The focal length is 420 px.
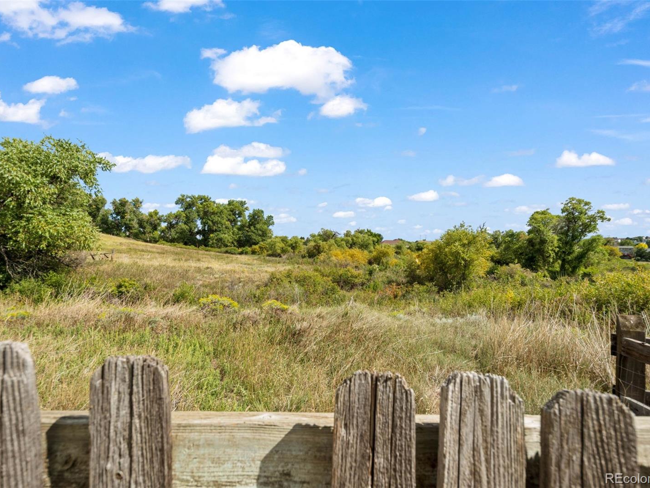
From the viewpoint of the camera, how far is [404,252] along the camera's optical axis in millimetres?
40168

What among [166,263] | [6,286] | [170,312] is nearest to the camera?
[170,312]

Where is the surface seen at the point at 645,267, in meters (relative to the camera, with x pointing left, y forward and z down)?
(-15.93, 21.26, 1.18)

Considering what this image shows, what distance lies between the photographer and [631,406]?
9.20 feet

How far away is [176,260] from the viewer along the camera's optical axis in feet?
121

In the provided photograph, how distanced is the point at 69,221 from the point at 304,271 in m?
10.8

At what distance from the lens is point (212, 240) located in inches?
2677

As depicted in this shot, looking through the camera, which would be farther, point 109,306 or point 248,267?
point 248,267

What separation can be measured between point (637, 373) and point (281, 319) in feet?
16.9

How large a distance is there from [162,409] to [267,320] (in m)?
6.57

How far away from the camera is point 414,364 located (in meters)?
5.41

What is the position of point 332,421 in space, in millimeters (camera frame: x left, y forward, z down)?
(-18, 1069, 454)

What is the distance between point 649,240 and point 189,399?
8756 centimetres

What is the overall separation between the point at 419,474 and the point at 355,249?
138 ft

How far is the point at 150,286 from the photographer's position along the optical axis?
17.4m

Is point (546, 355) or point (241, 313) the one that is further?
point (241, 313)

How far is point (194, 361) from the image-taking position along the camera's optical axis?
517cm

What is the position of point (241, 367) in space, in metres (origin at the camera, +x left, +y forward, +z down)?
(0.98, 4.88, 1.46)

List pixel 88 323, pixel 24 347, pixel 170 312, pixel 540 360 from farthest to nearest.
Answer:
pixel 170 312
pixel 88 323
pixel 540 360
pixel 24 347

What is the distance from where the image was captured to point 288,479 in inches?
41.7

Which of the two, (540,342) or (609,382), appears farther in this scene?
(540,342)

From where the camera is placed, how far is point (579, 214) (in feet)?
89.8

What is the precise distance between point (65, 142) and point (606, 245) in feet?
141
